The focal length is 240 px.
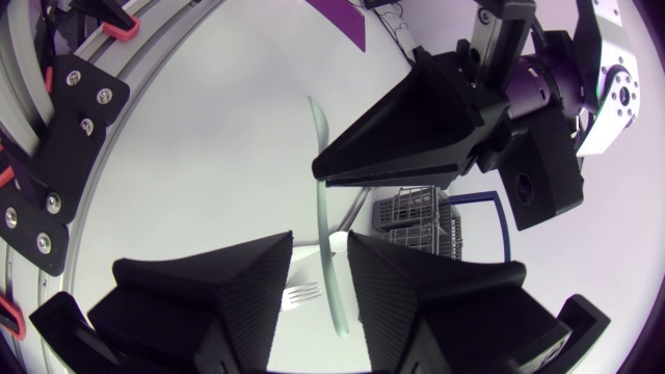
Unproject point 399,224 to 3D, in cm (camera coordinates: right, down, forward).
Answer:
(11.7, 7.6, 34.3)

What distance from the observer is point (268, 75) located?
304 millimetres

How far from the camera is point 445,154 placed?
9.8 cm

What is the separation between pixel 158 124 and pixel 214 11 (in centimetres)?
19.9

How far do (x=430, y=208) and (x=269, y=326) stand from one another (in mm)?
295

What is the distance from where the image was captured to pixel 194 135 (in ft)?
0.70

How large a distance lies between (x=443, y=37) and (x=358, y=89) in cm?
108.4

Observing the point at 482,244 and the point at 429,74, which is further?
the point at 482,244

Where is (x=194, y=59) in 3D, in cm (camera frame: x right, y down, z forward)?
(-15.2, -13.7, 22.6)

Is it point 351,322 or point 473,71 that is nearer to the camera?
point 473,71

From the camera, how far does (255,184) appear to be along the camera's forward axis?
0.828ft

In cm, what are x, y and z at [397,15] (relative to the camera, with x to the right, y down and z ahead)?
(44.0, -94.7, 111.2)

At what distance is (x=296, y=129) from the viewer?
1.043 ft

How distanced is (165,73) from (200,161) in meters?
0.11

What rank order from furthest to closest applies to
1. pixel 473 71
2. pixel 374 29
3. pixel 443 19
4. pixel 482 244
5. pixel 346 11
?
1. pixel 443 19
2. pixel 374 29
3. pixel 482 244
4. pixel 346 11
5. pixel 473 71

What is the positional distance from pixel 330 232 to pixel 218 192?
16.1 cm

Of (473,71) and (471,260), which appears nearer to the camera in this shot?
(473,71)

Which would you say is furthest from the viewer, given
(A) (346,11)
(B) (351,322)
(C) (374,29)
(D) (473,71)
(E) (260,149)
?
(C) (374,29)

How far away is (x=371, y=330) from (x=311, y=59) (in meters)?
0.41

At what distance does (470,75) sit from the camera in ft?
0.29

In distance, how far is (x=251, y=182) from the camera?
0.25m

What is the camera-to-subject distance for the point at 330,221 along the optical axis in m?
0.32

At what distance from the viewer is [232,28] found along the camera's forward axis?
10.79 inches
